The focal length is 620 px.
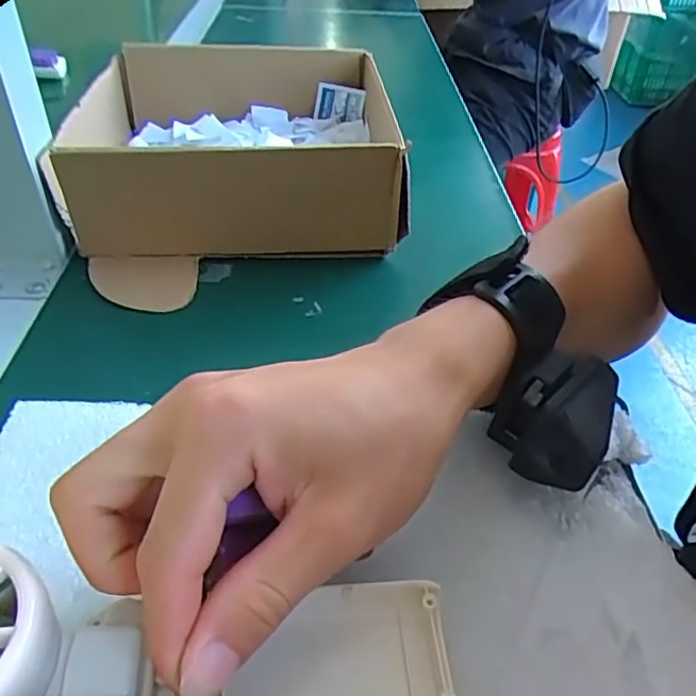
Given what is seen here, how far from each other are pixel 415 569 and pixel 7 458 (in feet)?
0.567

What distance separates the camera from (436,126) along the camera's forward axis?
578 mm

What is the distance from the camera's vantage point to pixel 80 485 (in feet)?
0.560

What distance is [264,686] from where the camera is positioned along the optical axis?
0.184 meters

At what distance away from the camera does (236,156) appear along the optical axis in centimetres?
34.8

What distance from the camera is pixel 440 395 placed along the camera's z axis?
19.7cm

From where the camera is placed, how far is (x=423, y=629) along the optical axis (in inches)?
7.59

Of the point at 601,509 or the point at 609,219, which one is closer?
the point at 601,509

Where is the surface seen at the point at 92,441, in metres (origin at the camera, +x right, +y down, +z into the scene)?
(-0.110, 0.040, 0.267)

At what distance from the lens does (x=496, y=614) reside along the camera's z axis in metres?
0.218

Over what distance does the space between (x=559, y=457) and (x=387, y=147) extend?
0.209m

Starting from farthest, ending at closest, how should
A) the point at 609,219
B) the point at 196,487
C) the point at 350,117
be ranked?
the point at 350,117
the point at 609,219
the point at 196,487

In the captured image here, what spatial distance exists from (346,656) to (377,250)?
265 millimetres

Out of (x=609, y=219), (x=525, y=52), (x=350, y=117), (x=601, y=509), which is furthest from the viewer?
(x=525, y=52)

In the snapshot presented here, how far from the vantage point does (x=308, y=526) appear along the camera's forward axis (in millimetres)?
168

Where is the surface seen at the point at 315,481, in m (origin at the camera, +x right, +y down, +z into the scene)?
(-0.009, 0.037, 0.171)

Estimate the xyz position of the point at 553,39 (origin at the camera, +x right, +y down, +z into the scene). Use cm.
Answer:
(38.6, -57.7, 116.7)

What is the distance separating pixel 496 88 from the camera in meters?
1.244

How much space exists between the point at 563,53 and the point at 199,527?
4.290ft

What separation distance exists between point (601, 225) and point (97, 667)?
28.4 cm

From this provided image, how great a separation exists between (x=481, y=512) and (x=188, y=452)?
0.137m

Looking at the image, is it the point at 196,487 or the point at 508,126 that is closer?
the point at 196,487

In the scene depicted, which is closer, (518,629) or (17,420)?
(518,629)
